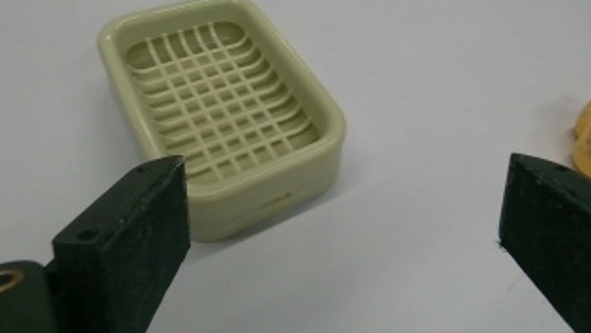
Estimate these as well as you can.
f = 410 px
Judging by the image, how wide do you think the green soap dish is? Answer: approximately 8.4 cm
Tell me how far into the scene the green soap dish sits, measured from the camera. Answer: approximately 19.9 cm
